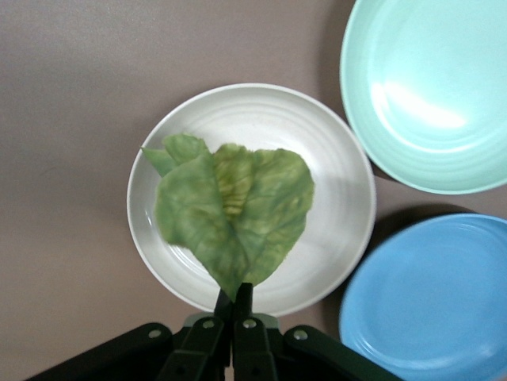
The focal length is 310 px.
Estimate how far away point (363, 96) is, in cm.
23.2
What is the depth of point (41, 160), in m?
0.26
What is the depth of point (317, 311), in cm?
30.4
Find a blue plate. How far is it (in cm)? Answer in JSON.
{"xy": [425, 305], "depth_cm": 29.8}
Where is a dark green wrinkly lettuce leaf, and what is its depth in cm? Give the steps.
Location: (234, 204)
Opposite edges: (176, 245), (261, 150)
Size in pixels = sqrt((261 - 176)^2 + (245 - 150)^2) = 127 px
Physical size ≈ 6.4 cm
Distance from the camera = focal length * physical size / size in pixels = 310 * 6.4 / 127 = 15.6 cm
